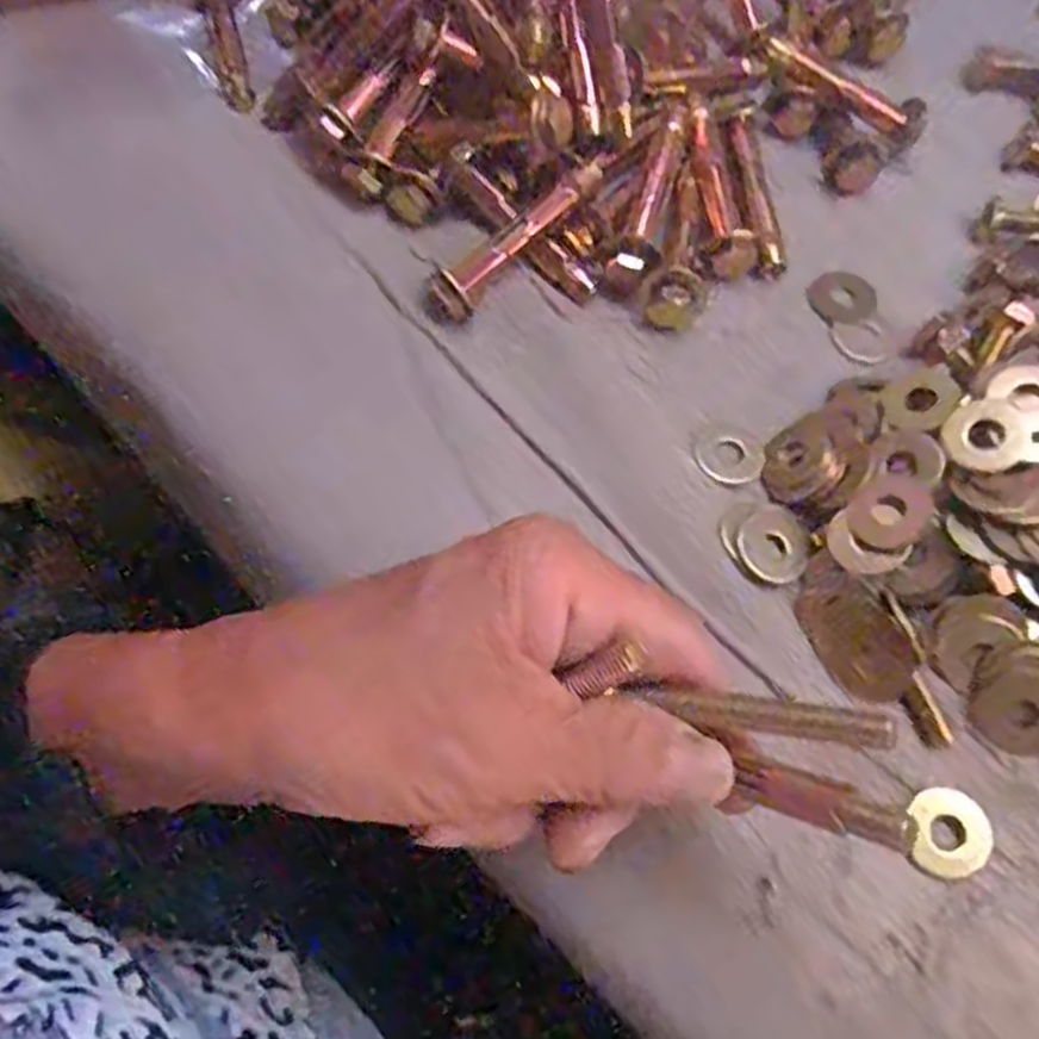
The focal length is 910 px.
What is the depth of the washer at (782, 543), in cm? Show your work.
Opposite edges: (772, 505), (772, 586)
True span ≈ 2.3 cm
Span in pixels = 586 - 505 = 81 px
Distance = focal length × true span / span in pixels = 910 × 2.3 / 81 = 25.8 cm
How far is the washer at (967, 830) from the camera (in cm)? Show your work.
Opposite edges: (949, 787), (949, 880)
True span ≈ 2.3 cm
Span in pixels = 880 - 787 = 93 px
Distance = focal length × true span / span in pixels = 910 × 2.3 / 93 = 22.5 cm
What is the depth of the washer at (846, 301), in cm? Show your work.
Opposite edges: (806, 298), (877, 298)
True span ≈ 2.3 cm
Span in pixels = 877 - 806 = 71 px
Distance = focal length × true span / span in pixels = 910 × 2.3 / 71 = 29.5 cm
